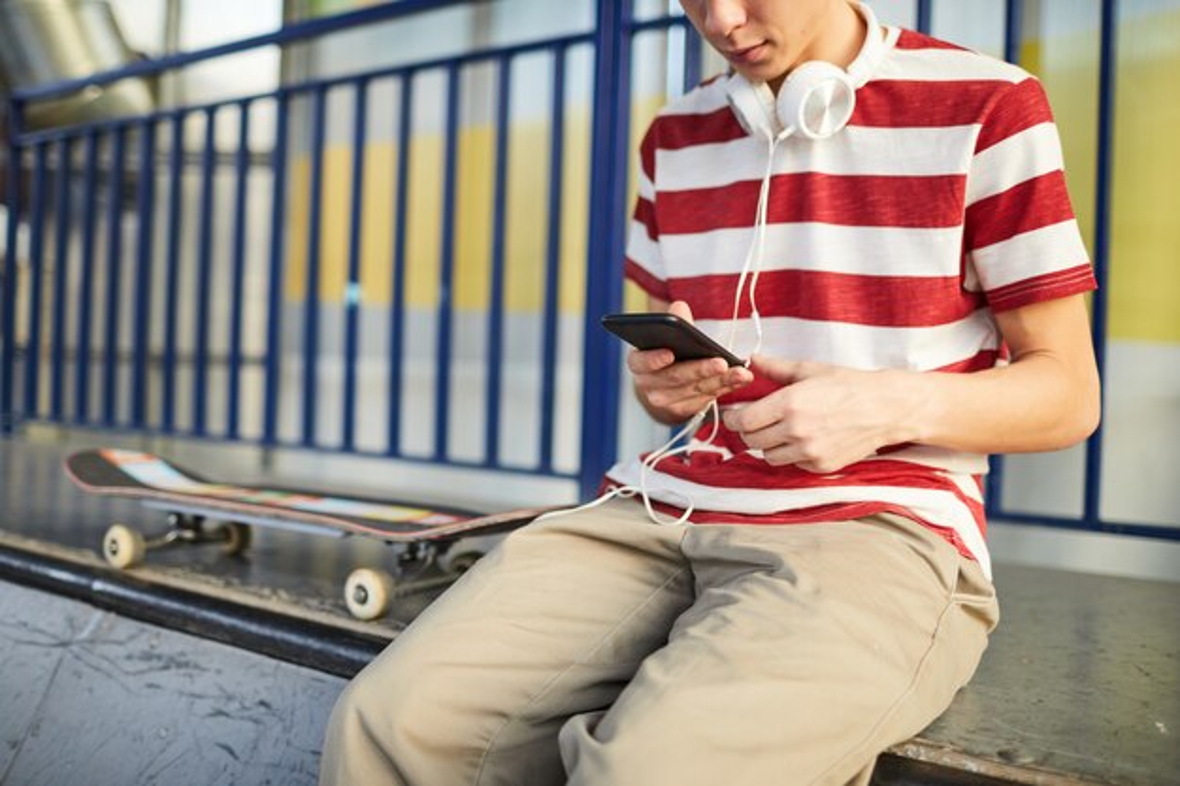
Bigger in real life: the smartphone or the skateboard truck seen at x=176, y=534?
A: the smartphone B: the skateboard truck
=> B: the skateboard truck
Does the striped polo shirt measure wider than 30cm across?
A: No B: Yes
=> B: Yes
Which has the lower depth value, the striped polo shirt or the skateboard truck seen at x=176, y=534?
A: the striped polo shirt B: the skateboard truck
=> A: the striped polo shirt
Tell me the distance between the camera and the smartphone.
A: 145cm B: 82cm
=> A: 145cm
